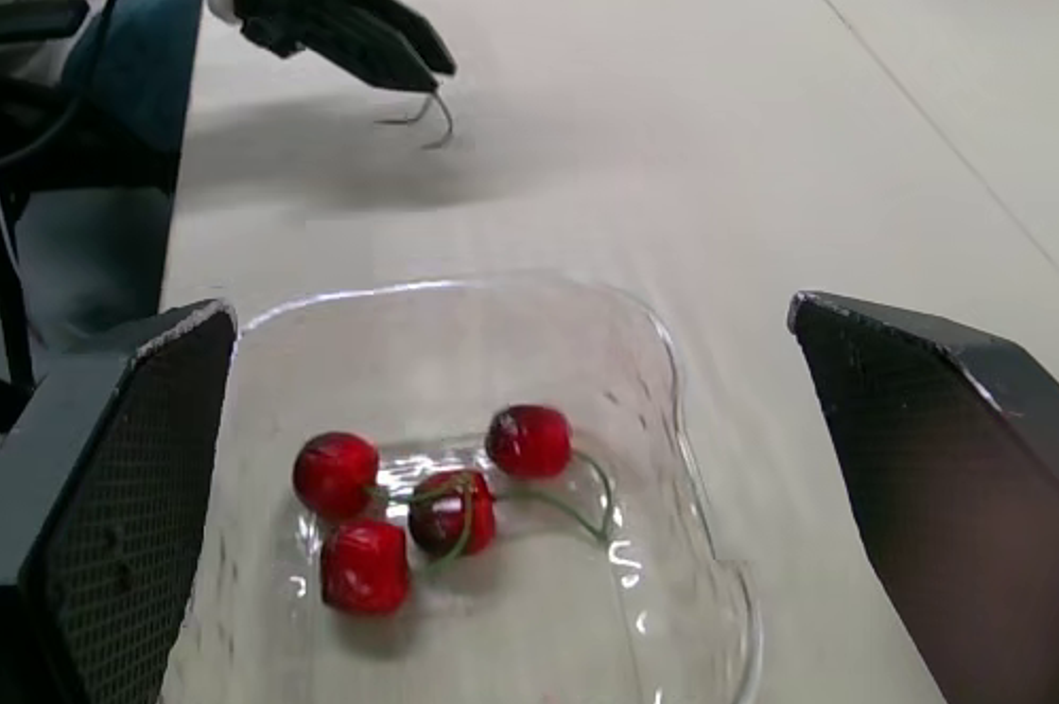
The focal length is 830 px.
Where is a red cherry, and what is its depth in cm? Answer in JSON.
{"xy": [363, 560], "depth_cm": 26.6}
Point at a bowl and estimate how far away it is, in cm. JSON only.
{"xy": [557, 645], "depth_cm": 26.5}
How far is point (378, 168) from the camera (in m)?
0.428
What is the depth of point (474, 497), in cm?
28.0
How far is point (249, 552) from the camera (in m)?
0.299
